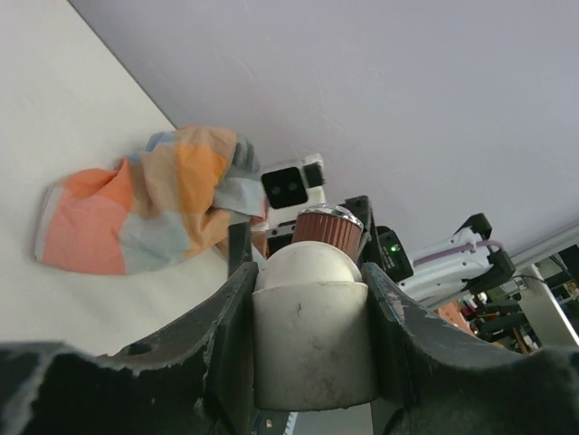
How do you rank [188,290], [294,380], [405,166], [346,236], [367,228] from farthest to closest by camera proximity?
[405,166]
[188,290]
[367,228]
[346,236]
[294,380]

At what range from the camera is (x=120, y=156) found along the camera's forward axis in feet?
2.053

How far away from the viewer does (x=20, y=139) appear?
506 millimetres

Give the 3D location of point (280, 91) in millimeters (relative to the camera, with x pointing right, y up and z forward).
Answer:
(-18, 253, 788)

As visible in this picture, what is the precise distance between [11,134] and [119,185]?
13.3cm

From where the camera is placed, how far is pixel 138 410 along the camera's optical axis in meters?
0.054

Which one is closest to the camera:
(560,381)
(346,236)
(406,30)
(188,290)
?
(560,381)

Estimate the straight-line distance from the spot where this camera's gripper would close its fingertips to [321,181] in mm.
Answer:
248

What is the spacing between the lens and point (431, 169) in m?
0.788

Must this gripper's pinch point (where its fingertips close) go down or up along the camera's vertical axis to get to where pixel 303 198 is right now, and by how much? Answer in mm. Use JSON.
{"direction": "up", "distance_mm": 39}

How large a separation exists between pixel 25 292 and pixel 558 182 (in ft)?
2.913

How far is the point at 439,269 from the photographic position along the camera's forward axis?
1.635ft

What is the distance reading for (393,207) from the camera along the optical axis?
839mm

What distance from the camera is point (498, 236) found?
817mm

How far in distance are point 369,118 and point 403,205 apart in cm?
20.1

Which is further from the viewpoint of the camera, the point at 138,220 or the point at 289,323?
the point at 138,220

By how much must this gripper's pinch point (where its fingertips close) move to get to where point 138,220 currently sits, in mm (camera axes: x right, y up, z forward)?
(-214, 15, 401)

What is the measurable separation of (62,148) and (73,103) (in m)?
0.100

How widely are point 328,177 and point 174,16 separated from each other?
0.438 m

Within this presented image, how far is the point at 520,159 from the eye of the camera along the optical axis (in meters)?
0.743

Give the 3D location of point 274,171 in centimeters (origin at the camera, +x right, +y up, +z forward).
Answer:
(-1.4, 4.5, 38.5)

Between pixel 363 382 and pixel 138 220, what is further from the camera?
pixel 138 220

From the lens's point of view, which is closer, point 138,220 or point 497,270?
point 497,270

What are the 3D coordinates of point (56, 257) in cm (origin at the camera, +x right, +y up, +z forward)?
(-25.6, -4.4, 44.7)

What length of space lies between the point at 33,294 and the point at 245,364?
39.3 cm

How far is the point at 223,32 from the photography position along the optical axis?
76.4cm

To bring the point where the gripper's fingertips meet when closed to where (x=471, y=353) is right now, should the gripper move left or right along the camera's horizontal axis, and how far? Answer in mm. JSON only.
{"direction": "right", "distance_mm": 23}
